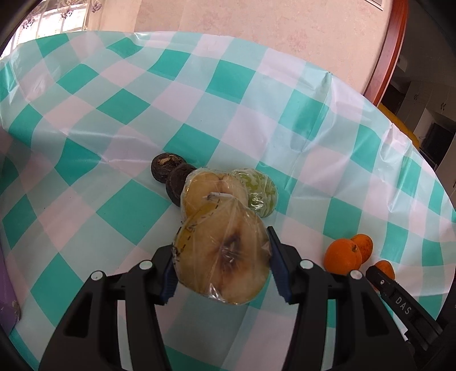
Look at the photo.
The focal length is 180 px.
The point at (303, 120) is 3.4 in above the table.
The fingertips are 1.1 in off the table.
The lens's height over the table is 5.5 in.
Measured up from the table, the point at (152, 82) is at 2.9 in.
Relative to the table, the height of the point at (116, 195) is 0.0 in.
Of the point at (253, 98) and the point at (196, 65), the point at (253, 98) is lower.
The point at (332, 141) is 3.2 in above the table.
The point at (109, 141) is 1.1 in above the table.
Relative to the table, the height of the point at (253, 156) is 0.9 in.
